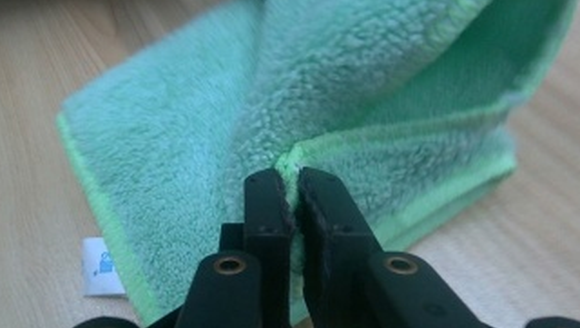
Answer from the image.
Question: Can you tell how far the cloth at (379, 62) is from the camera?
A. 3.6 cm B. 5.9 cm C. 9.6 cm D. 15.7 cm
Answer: C.

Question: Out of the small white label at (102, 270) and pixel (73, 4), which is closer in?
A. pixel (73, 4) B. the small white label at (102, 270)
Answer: B.

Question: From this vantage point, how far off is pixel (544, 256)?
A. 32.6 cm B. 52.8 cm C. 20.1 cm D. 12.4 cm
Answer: D.

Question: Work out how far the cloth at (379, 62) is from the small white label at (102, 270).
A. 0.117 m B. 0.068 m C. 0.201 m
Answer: A.

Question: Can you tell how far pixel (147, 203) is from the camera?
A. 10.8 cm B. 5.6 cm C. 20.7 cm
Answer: A.

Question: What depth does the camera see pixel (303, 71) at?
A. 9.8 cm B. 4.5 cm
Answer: A.

